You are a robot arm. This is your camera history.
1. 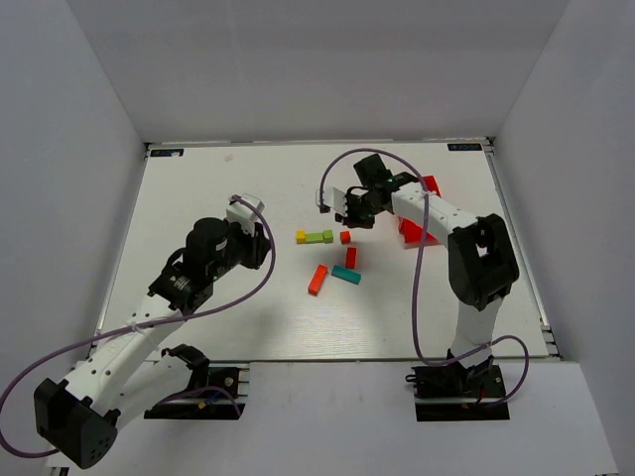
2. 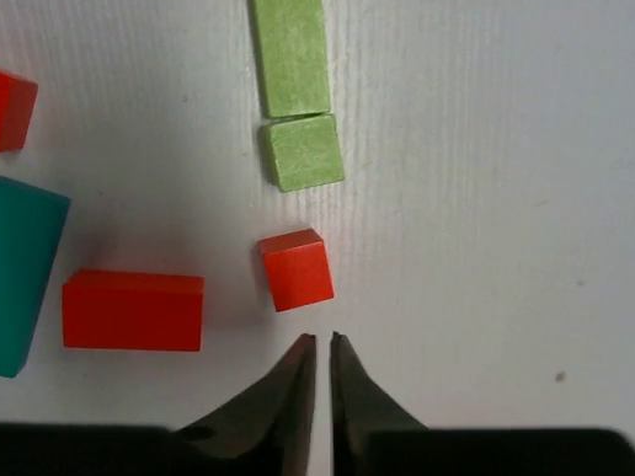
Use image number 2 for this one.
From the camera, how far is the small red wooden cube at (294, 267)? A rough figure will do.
0.19 m, roughly.
